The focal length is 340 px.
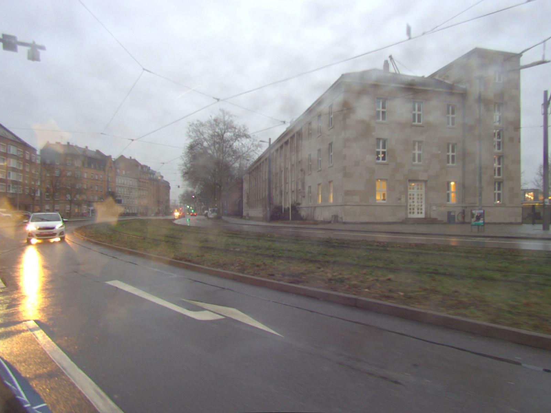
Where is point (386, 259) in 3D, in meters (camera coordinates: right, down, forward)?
(3.15, 1.46, 9.63)

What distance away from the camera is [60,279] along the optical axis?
763cm

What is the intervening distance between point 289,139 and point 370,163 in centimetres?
1960

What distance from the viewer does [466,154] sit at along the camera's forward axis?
3150cm

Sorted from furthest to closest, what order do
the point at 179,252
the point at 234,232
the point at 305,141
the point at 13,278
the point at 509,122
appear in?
the point at 305,141
the point at 509,122
the point at 234,232
the point at 179,252
the point at 13,278

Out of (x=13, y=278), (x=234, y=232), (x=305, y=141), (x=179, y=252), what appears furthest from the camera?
(x=305, y=141)

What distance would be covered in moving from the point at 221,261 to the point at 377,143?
24.8m

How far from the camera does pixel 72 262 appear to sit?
10.0 metres

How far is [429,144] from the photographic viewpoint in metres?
30.9

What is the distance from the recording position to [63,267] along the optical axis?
9.36 metres

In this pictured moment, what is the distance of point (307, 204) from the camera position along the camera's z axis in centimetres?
3907

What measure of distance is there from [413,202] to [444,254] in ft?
70.0

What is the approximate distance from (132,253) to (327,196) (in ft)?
77.6

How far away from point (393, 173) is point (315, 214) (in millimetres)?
9388

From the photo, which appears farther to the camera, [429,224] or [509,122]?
[509,122]

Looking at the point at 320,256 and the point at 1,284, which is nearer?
the point at 1,284

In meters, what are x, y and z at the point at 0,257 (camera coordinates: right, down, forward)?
(-9.09, 1.64, 11.62)

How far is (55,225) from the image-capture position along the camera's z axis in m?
18.0

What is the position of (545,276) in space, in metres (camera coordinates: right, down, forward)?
(5.54, 1.40, 6.90)

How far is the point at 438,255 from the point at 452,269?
262cm

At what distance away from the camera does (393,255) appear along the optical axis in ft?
34.2

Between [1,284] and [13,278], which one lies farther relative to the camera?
[13,278]

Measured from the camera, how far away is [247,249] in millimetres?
12282
